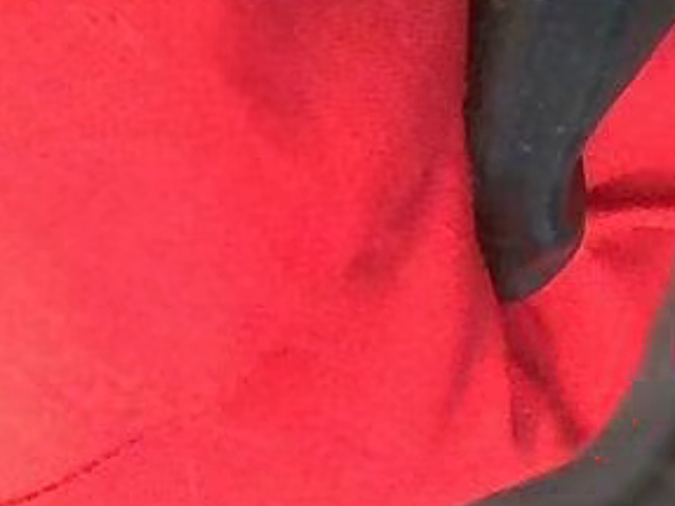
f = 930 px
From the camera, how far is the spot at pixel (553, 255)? ~3.3 inches
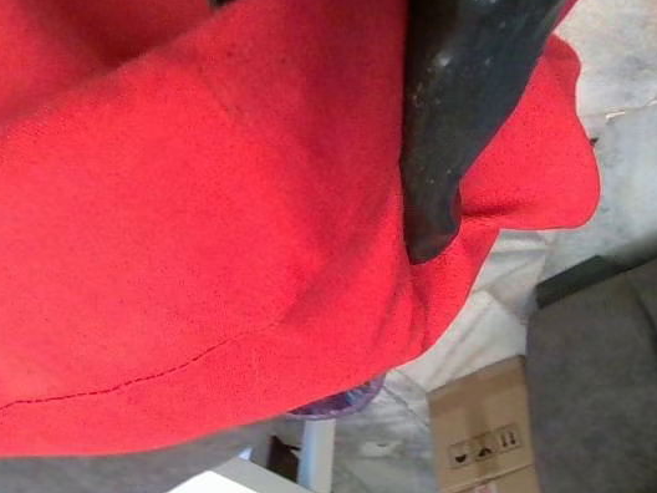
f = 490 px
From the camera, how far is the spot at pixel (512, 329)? ~39.2 inches
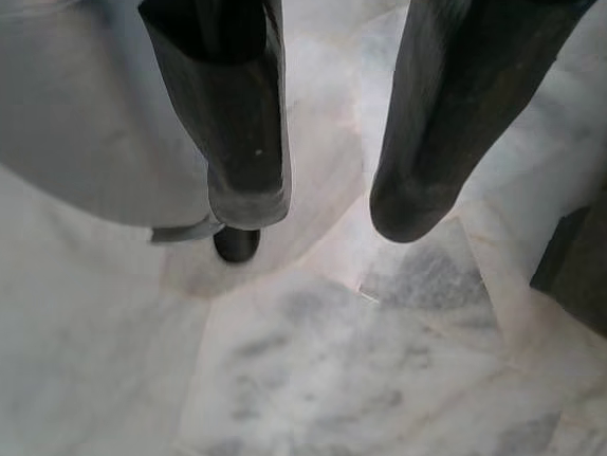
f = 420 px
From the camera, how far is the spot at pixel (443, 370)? ~24.1 inches
